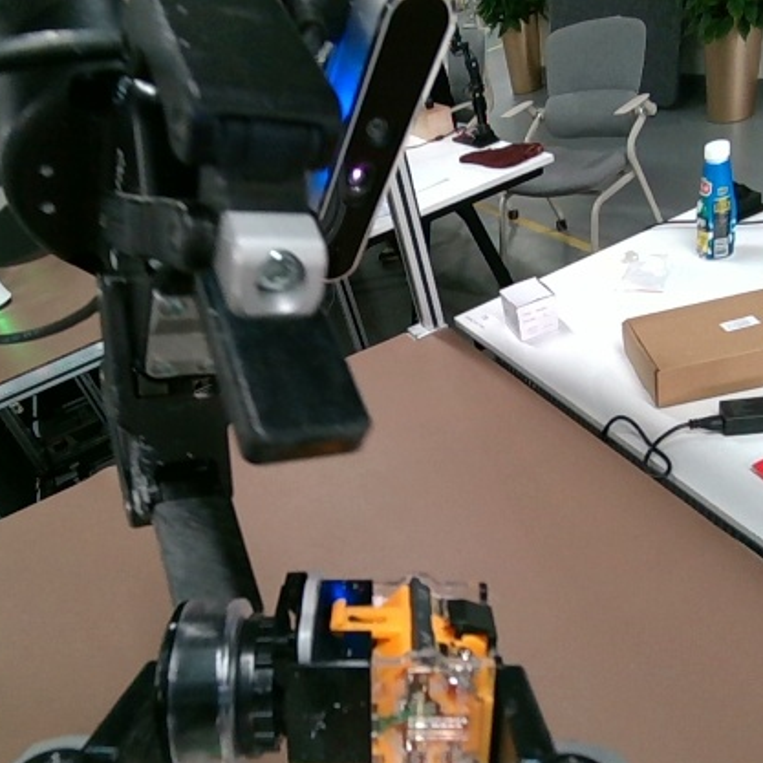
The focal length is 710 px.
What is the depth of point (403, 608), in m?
0.147
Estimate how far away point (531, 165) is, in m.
2.132
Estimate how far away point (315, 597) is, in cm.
14.8
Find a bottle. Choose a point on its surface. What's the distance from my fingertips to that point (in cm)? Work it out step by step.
Where the fingertips would meet: at (340, 698), depth ≈ 16.4 cm
Bottle: at (718, 194), depth ≈ 126.6 cm
Forward = object depth − fingertip depth = 126.6 − 16.4 = 110.2 cm
Right of the fingertips ≈ 60.7 cm
Down from the fingertips ≈ -50.2 cm
Total distance = √(forward² + right² + down²) = √(110.2² + 60.7² + (-50.2)²) = 135.5 cm
